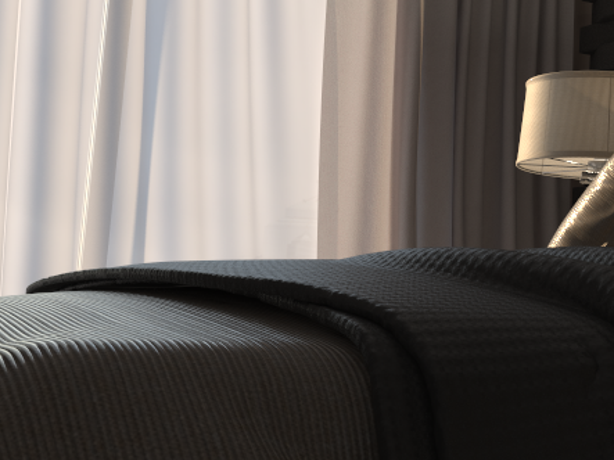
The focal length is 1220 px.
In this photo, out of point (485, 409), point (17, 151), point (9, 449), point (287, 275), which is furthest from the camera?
point (17, 151)

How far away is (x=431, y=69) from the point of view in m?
4.24

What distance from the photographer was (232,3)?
3.96 metres

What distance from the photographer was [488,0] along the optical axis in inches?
171

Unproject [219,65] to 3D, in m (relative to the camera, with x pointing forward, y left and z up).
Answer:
(3.97, 0.27, 0.52)

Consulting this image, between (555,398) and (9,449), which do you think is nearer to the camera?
(9,449)

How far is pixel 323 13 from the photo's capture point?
4128 mm

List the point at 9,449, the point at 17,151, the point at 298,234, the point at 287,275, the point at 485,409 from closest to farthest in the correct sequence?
the point at 9,449 → the point at 485,409 → the point at 287,275 → the point at 17,151 → the point at 298,234

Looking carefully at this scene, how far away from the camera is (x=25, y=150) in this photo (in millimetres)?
3764

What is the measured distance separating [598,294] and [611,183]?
133cm

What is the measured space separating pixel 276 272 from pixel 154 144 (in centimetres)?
323

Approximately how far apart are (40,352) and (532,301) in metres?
0.25

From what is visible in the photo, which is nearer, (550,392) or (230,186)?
(550,392)

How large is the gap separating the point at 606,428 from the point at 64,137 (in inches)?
129

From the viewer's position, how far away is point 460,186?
13.8ft

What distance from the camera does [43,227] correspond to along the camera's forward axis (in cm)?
370

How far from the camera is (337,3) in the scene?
4.11 metres

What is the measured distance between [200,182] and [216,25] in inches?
19.7

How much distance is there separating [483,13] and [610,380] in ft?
12.8

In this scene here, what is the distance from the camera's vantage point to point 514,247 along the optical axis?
13.7ft

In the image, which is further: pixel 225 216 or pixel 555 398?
pixel 225 216

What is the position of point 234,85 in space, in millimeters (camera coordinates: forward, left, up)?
(3958, 220, 456)

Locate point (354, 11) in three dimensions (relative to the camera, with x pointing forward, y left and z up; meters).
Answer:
(4.12, -0.15, 0.73)
